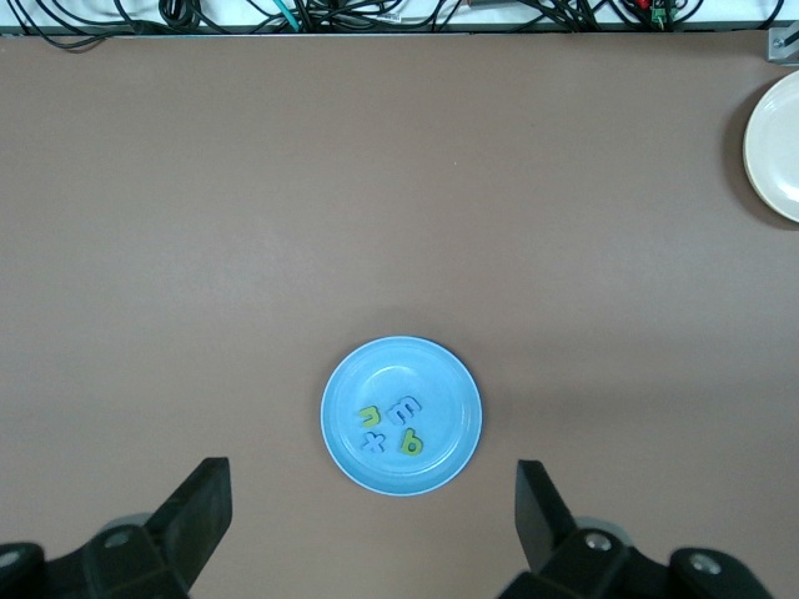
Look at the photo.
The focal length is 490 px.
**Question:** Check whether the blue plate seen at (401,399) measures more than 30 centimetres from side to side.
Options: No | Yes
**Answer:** No

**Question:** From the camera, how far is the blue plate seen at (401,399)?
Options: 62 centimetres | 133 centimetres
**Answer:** 62 centimetres

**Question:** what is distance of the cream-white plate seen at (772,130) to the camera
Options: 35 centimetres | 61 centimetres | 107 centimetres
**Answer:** 61 centimetres

